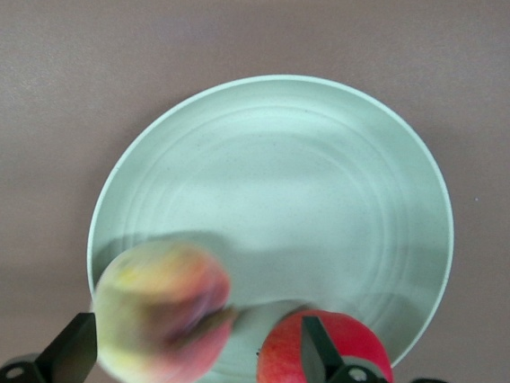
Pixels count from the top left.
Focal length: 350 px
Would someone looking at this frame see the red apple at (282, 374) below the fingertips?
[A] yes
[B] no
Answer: [A] yes
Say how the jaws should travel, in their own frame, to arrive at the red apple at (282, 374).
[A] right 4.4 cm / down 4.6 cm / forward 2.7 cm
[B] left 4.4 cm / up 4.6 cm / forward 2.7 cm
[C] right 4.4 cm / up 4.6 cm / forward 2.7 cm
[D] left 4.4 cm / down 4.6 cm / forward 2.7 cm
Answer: [A] right 4.4 cm / down 4.6 cm / forward 2.7 cm
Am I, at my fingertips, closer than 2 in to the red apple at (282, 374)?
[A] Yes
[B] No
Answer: [B] No
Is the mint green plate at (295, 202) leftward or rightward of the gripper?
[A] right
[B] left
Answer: [A] right
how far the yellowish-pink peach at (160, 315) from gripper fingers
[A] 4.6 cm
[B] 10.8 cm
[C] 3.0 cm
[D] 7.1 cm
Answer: [C] 3.0 cm
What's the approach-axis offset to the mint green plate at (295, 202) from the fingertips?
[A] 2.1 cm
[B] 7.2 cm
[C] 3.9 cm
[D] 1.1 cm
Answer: [B] 7.2 cm
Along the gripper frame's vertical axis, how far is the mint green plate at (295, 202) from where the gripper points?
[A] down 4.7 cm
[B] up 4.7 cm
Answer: [B] up 4.7 cm
